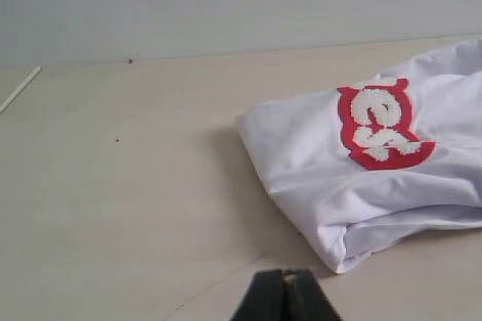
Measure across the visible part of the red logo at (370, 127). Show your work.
Real size ~ 6.8 cm
Edges: (341, 134), (411, 119)
Apparent size = sqrt((411 - 341)**2 + (134 - 119)**2) = 72 px
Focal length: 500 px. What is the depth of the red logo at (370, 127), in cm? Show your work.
Distance from the camera = focal length * real size / apparent size = 500 * 6.8 / 72 = 47.2 cm
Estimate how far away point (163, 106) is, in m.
0.57
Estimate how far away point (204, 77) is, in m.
0.63
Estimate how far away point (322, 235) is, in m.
0.34
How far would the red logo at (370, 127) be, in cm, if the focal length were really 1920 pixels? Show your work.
Distance from the camera = focal length * real size / apparent size = 1920 * 6.8 / 72 = 181.3 cm
